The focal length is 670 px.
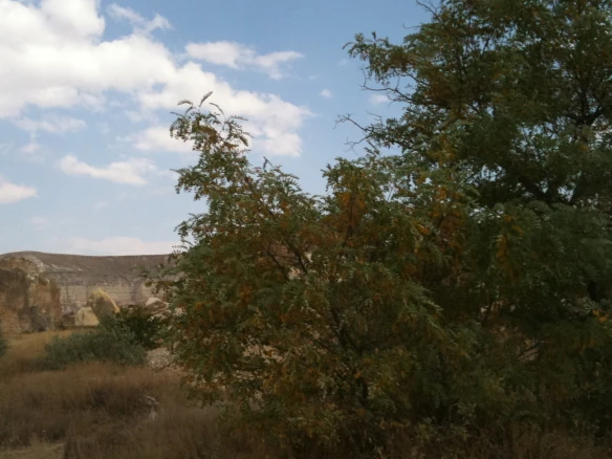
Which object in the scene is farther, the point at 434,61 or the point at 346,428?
the point at 434,61

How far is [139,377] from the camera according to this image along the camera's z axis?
13.6 m

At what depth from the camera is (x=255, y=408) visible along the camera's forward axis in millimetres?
6724

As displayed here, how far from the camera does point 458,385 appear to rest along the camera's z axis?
596 cm

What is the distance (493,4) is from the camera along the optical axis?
7.72m

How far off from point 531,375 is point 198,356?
3.11 m

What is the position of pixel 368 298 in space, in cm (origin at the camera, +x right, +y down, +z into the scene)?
(53, 58, 564)

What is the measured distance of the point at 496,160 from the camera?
723cm

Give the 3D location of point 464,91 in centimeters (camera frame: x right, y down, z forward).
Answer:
(191, -166, 799)

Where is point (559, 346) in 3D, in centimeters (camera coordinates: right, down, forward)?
(239, 110, 632)

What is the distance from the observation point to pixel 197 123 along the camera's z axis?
21.4 ft

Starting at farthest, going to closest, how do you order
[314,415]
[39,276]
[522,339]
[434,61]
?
1. [39,276]
2. [434,61]
3. [522,339]
4. [314,415]

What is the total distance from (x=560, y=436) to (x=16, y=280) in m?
25.4

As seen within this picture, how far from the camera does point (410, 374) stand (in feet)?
19.7

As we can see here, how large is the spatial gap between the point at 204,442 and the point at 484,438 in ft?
11.1

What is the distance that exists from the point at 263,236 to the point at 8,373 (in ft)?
41.4

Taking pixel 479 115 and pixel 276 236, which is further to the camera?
pixel 479 115

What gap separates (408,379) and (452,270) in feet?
3.64

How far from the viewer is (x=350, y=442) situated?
6.39 metres

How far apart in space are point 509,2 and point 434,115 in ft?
5.13

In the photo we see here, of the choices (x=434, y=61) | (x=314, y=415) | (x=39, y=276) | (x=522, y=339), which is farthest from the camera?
(x=39, y=276)

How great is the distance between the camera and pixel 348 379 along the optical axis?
232 inches

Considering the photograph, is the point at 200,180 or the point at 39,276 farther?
the point at 39,276
